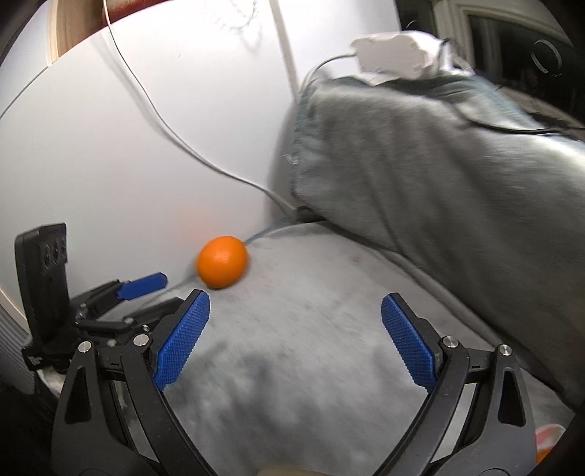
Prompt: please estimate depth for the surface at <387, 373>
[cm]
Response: Approximately 17 centimetres.

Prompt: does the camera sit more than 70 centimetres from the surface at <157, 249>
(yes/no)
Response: No.

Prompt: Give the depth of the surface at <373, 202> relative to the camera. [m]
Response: Approximately 0.26 metres.

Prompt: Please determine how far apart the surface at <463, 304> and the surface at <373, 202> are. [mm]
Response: Approximately 167 millimetres.

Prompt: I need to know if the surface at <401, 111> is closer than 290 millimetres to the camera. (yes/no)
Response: Yes.

